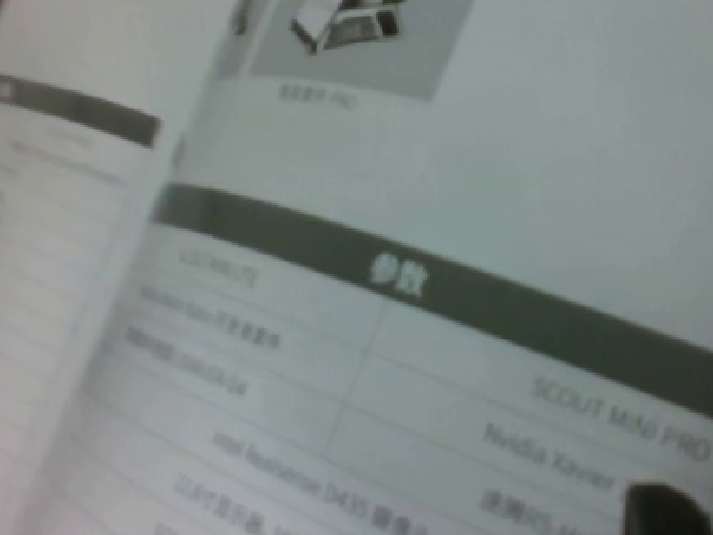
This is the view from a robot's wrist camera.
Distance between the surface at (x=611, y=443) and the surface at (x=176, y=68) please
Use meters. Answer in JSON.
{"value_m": 0.140}
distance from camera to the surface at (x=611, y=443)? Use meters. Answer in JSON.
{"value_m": 0.148}
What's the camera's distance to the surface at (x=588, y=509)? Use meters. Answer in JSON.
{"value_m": 0.147}
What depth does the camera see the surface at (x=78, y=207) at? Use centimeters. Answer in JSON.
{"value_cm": 24.4}
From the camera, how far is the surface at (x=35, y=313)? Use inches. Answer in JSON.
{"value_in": 9.6}
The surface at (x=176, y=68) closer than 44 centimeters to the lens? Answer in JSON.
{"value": true}
